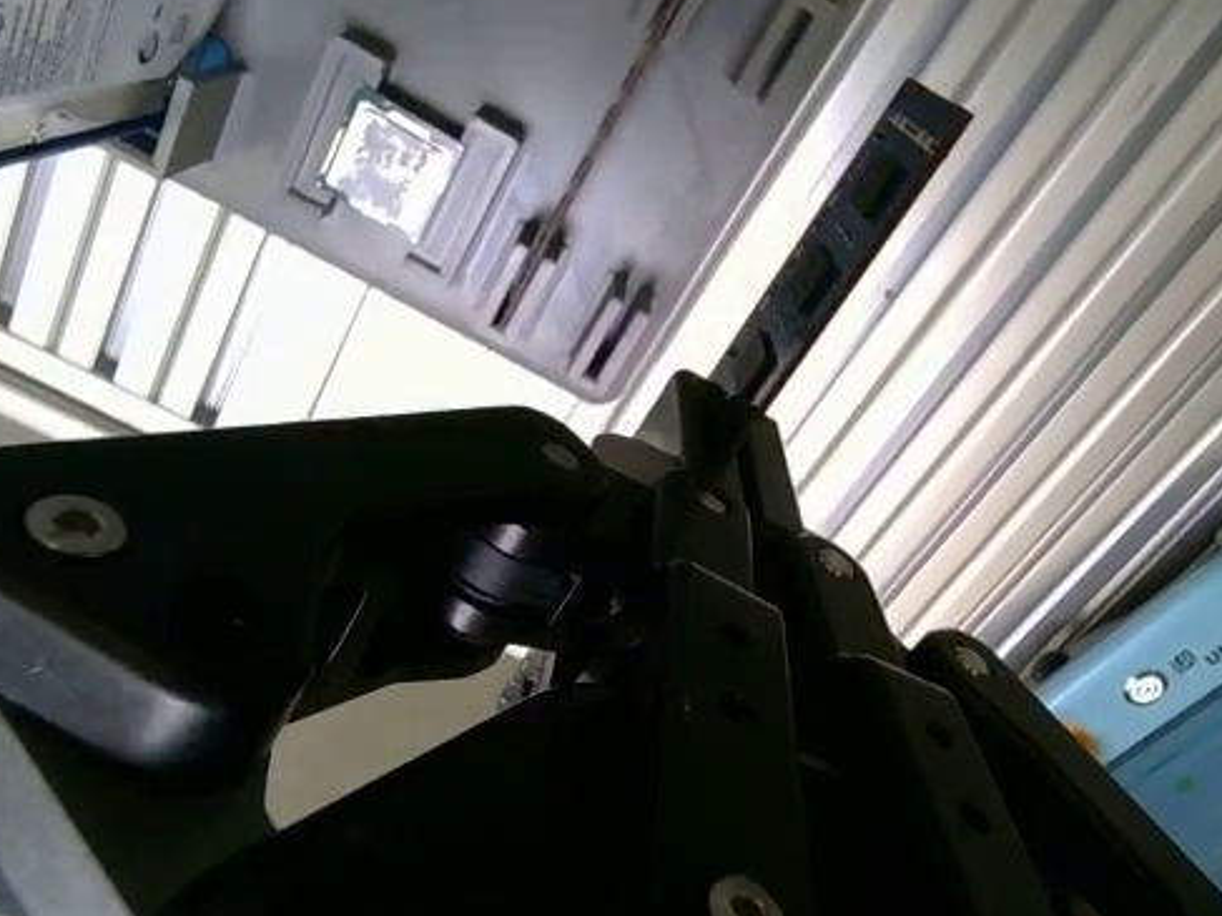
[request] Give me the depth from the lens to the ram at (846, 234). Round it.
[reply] 5 inches from the camera.
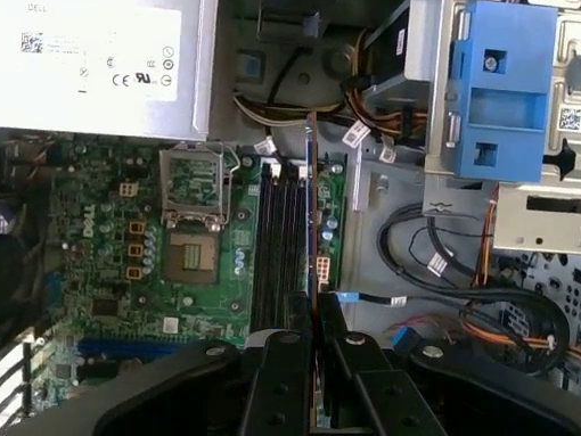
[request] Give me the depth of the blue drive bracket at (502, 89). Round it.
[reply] 8 inches from the camera.
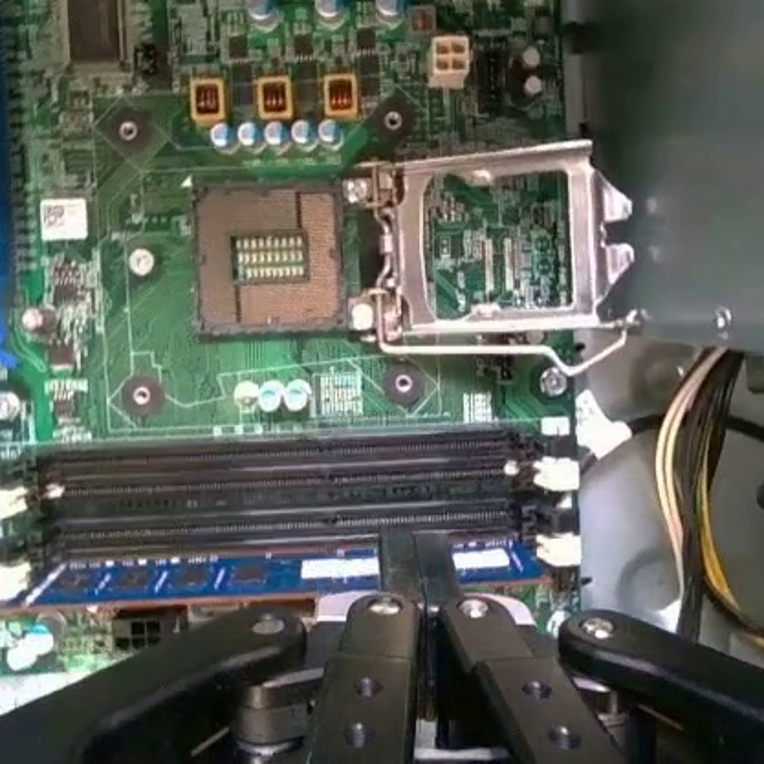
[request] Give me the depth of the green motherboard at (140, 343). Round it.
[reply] 8 inches from the camera.
